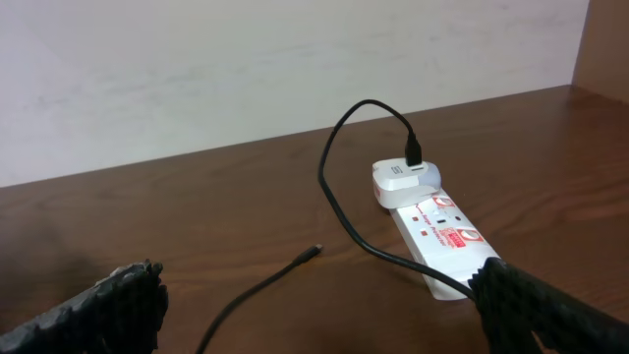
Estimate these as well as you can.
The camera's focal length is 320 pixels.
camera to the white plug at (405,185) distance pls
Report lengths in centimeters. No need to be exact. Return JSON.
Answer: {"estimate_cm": 33}
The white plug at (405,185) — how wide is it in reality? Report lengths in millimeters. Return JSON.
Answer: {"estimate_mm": 69}
